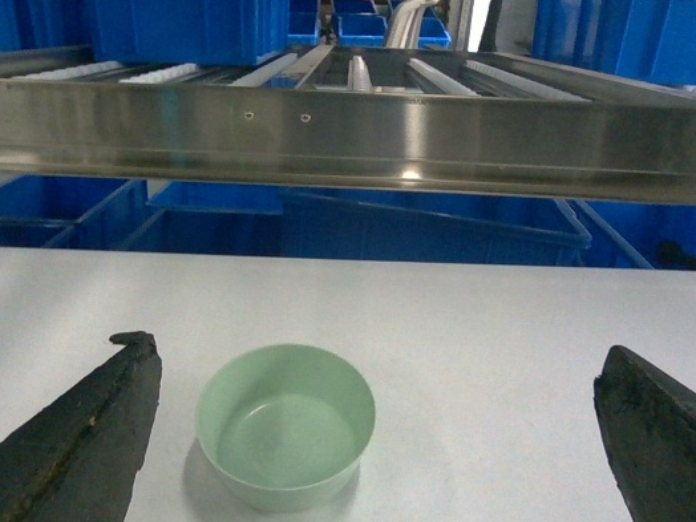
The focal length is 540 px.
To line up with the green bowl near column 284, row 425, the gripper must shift left.
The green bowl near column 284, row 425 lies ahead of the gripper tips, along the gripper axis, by 7.6 inches.
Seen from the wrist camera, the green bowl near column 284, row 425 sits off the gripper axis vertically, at 9.8 inches down.
